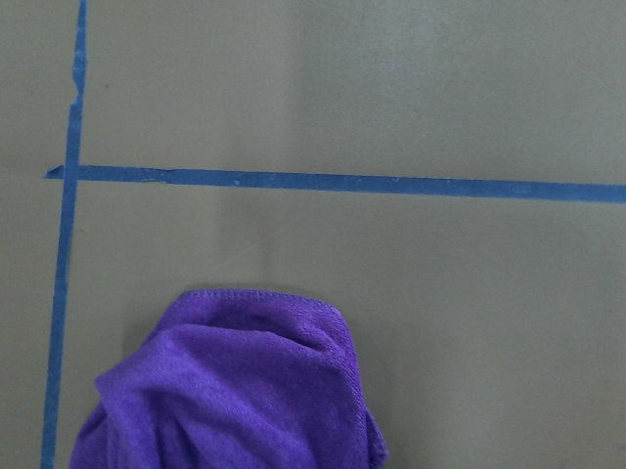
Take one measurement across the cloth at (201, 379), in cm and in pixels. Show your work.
True size ≈ 13.9 cm
Opposite edges: (96, 379), (359, 379)
Size in pixels = 359 - 96 = 263 px
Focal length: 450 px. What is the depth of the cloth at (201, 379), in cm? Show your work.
Depth = focal length * true size / size in pixels = 450 * 13.9 / 263 = 23.8 cm
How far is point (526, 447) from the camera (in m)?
0.251
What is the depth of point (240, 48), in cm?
28.3
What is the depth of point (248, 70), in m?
0.282
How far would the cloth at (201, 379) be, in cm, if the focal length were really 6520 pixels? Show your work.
Depth = focal length * true size / size in pixels = 6520 * 13.9 / 263 = 344.6 cm
